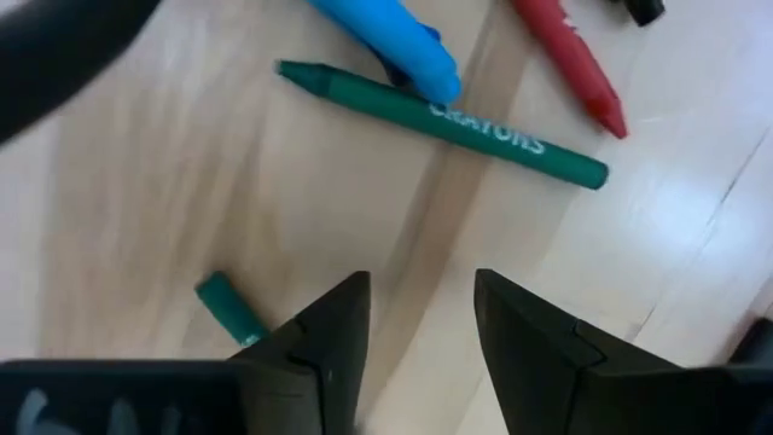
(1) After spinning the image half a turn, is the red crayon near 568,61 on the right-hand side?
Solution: No.
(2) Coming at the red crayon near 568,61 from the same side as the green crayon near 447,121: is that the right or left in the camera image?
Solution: Left.
